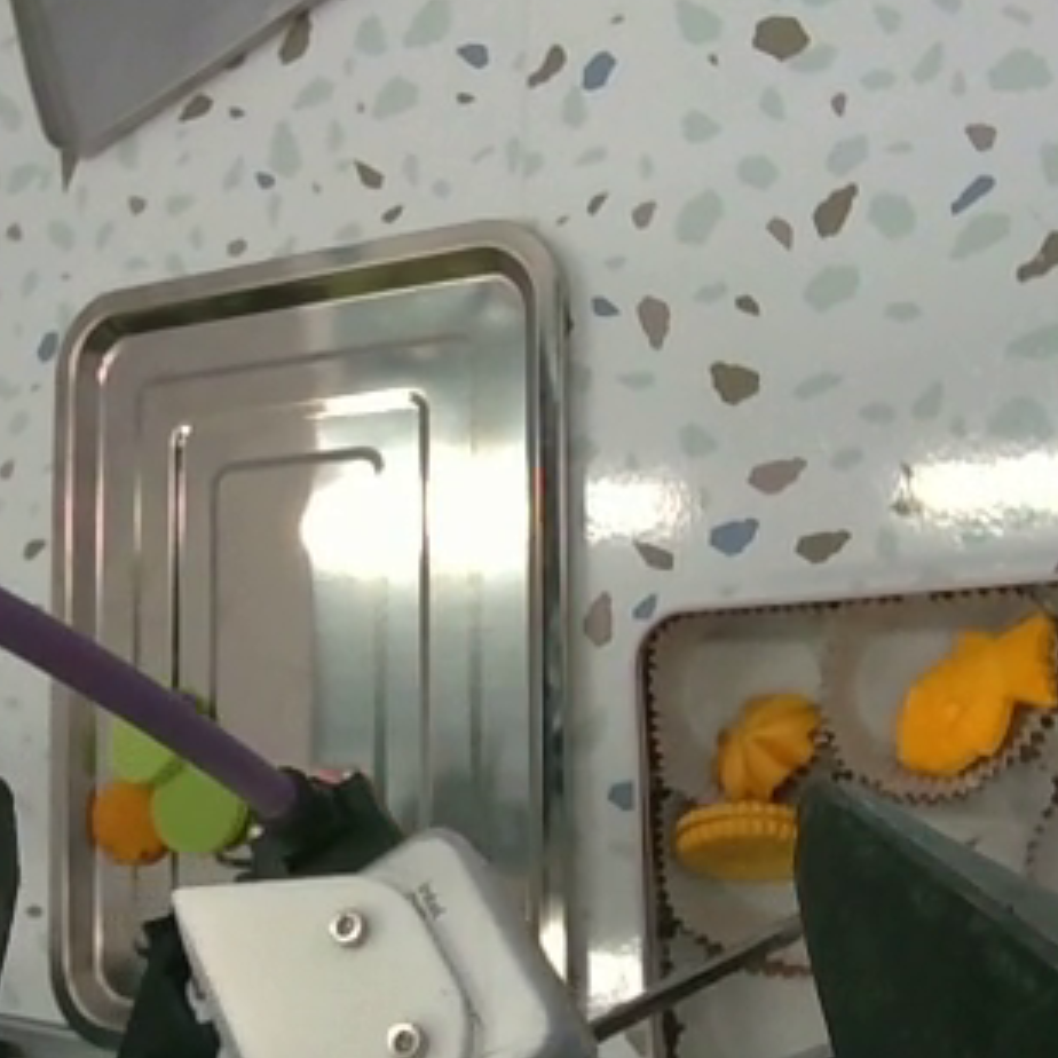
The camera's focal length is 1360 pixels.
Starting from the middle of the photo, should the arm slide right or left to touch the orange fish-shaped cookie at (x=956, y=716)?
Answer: right
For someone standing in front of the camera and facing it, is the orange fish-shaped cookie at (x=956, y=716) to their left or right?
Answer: left
